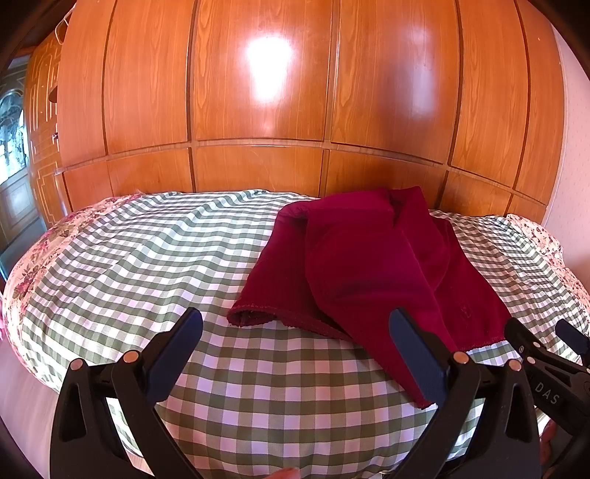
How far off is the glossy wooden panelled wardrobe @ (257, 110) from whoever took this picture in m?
Roughly 0.517 m.

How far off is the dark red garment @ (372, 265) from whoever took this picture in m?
Roughly 0.242 m.

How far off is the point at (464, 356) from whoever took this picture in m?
Roughly 0.059 m.

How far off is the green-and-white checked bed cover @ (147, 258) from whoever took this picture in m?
Roughly 0.320 m.

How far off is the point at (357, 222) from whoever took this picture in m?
Roughly 0.377 m.

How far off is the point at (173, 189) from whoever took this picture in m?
Roughly 0.632 m.

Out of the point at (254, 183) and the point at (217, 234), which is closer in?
Closer: the point at (217, 234)

